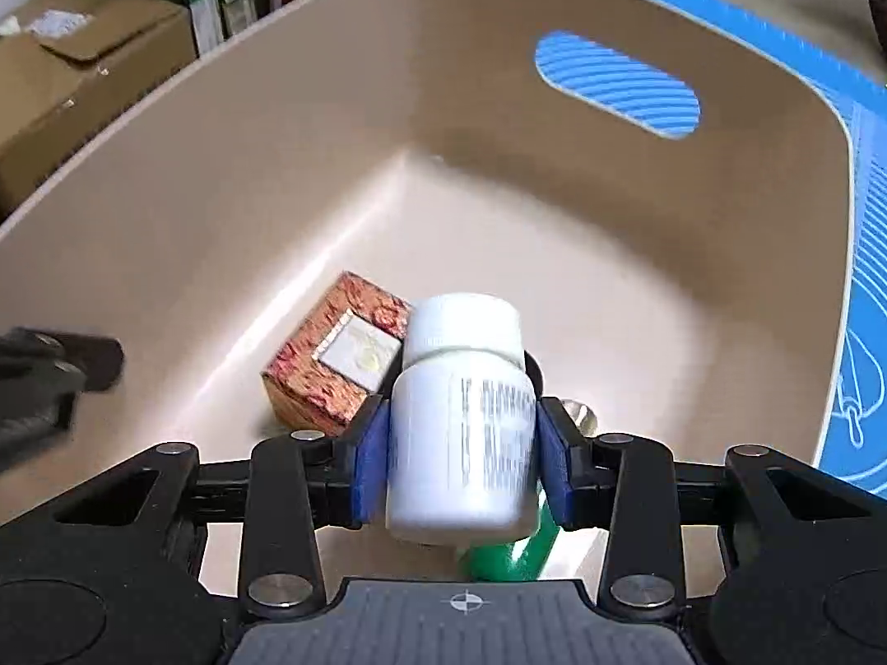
Q: Consider the patterned red box located at column 327, row 360. Is the white pill bottle to its right or its left in the image?
A: right
Q: When the patterned red box located at column 327, row 360 is moved over to the white pill bottle, does it end up farther from the camera or closer to it?
A: closer
